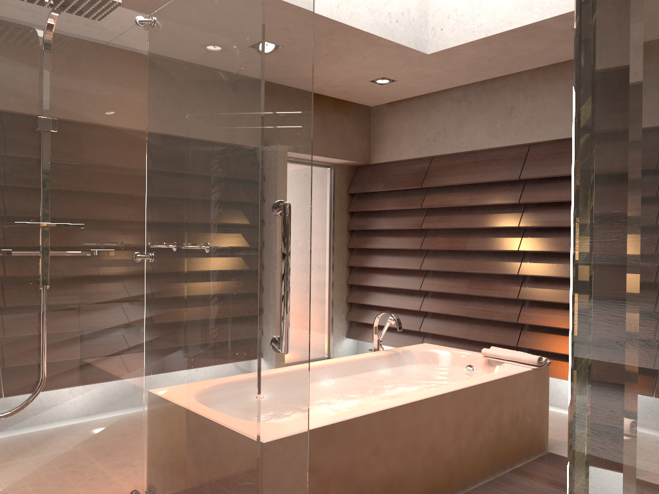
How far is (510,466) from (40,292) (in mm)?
2543

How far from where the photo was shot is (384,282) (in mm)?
5592

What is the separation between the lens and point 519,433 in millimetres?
3070

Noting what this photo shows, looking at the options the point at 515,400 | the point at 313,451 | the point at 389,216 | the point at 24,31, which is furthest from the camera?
the point at 389,216

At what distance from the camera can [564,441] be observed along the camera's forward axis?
3456 millimetres

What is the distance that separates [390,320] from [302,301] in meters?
2.16

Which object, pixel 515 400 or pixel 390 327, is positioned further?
pixel 390 327

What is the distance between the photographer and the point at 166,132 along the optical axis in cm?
147

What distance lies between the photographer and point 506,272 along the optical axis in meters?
4.59

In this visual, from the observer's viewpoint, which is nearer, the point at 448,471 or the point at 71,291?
the point at 71,291

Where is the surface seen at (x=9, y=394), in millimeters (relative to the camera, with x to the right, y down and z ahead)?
(-767, 354, 1367)

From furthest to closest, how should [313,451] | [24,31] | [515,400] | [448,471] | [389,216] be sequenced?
[389,216] → [515,400] → [448,471] → [313,451] → [24,31]

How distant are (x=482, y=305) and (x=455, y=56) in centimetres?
203

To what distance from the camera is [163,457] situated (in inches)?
58.0

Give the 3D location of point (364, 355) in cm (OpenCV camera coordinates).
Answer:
(21, 66, 347)

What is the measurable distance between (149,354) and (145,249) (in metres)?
0.27

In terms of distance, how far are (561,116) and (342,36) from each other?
1.85m

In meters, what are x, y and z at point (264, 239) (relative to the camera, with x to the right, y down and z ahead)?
(-0.17, -0.02, 1.54)

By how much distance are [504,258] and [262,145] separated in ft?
11.6

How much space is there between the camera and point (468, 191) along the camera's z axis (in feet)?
16.2

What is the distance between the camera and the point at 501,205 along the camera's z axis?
186 inches

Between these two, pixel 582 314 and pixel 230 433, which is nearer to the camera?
pixel 582 314

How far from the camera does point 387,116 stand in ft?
18.5
